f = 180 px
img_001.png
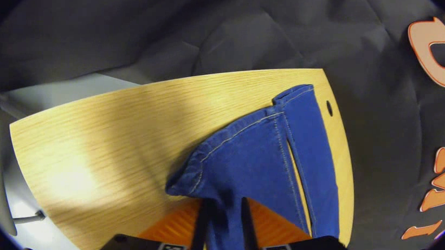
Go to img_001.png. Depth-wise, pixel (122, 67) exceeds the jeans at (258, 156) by 0.494 metres.
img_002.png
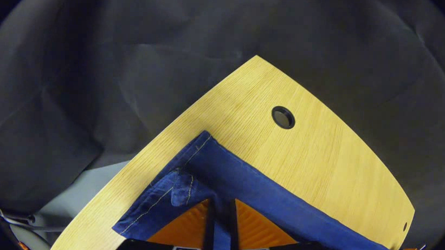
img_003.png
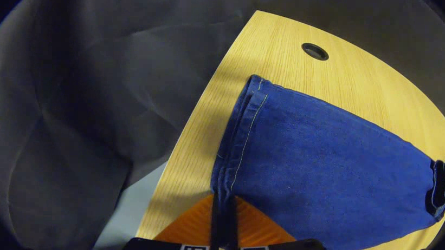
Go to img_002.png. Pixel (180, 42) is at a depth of 0.424 metres.
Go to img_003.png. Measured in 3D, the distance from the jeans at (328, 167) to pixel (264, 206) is 0.078 metres.
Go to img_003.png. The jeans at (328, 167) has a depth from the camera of 0.144 metres.
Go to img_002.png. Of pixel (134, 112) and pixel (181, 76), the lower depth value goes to pixel (181, 76).
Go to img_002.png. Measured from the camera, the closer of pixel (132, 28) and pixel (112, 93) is pixel (132, 28).
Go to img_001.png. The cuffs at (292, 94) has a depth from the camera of 0.321 metres.
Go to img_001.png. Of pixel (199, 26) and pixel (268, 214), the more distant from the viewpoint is pixel (199, 26).
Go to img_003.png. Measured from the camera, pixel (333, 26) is 0.304 metres away.
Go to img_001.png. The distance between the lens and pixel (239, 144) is 0.206 metres.
